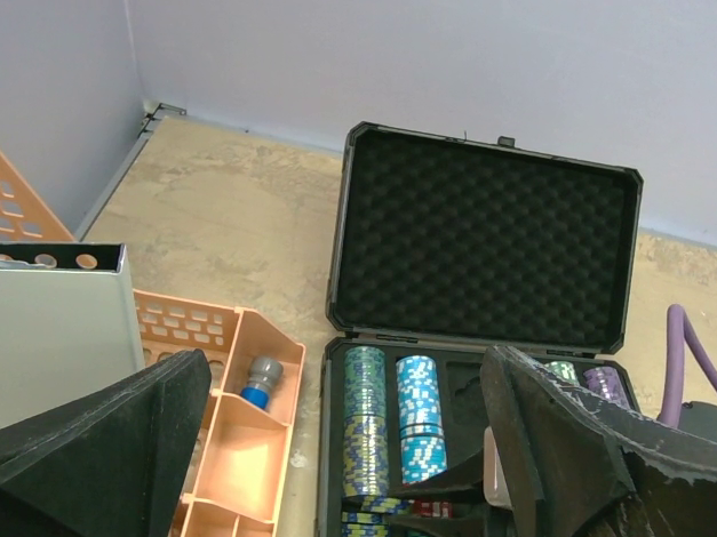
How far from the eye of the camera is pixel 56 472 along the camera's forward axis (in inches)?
3.05

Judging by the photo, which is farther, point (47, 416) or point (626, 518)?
point (47, 416)

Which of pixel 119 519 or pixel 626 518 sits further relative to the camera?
pixel 119 519

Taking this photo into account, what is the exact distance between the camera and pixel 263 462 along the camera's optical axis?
1.391ft

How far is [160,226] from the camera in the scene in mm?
594

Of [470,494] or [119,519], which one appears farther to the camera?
[470,494]

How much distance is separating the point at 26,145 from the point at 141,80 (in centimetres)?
25.7

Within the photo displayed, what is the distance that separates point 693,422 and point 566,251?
312 millimetres

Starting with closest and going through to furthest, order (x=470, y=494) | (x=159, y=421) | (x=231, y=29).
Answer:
(x=159, y=421), (x=470, y=494), (x=231, y=29)

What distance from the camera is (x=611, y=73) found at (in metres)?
0.622

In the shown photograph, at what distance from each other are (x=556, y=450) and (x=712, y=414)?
22.3 cm

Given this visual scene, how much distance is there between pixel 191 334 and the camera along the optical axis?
0.480 metres

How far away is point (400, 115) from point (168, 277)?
38.8 centimetres

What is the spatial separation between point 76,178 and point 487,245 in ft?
1.612

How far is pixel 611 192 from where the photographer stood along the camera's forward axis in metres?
0.540

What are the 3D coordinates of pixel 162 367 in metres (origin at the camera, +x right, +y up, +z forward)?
(-0.049, -0.025, 0.123)

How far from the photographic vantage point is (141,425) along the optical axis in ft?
0.345

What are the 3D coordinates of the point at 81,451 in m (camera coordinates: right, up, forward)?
(-0.047, -0.031, 0.084)

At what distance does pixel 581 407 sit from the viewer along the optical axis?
9.3 cm

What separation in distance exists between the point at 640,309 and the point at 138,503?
2.331 ft

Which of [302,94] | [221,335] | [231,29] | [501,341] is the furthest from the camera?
[302,94]

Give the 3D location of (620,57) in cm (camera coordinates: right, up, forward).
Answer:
(32.9, 26.4, 60.4)

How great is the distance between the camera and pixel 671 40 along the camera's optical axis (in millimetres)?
581
